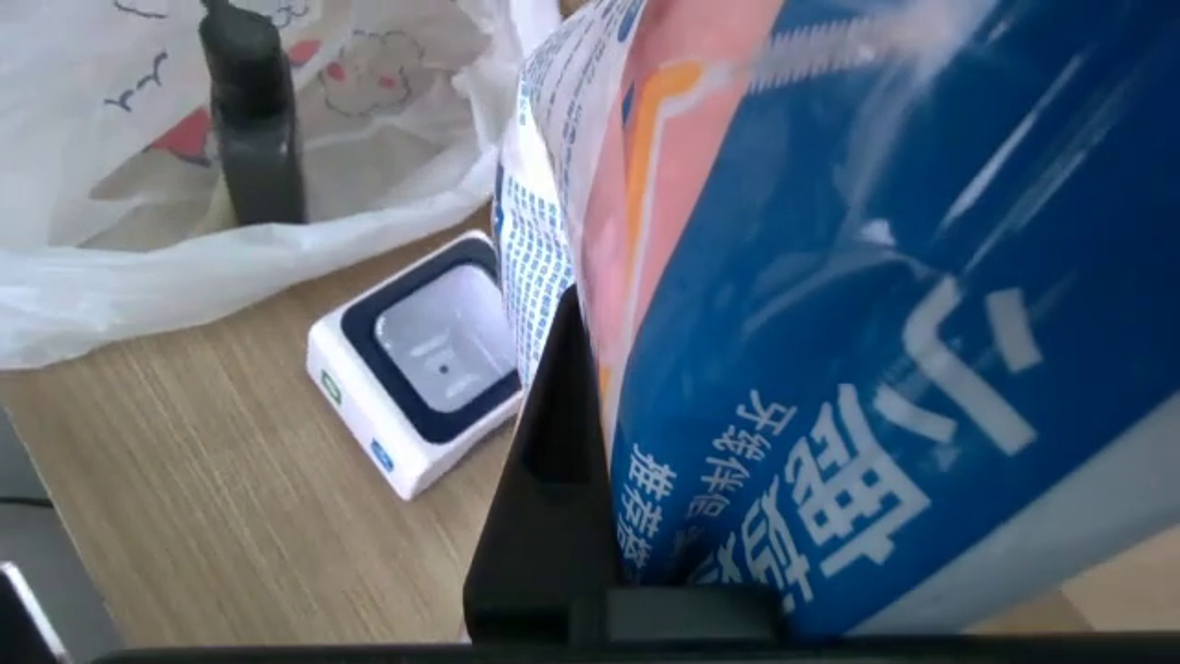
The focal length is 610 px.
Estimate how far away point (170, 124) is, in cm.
34.8
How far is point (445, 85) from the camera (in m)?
0.423
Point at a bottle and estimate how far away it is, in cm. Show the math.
Pixel: (251, 91)
Edge pixels: (213, 117), (293, 106)
Span in the image = √((293 - 213)² + (117 - 106)²) = 81 px
Actual span ≈ 3.6 cm
Depth = focal length · actual span / span in the image = 610 · 3.6 / 81 = 27.1 cm
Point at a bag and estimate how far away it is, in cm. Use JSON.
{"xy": [120, 264], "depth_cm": 26.4}
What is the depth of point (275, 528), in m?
0.291
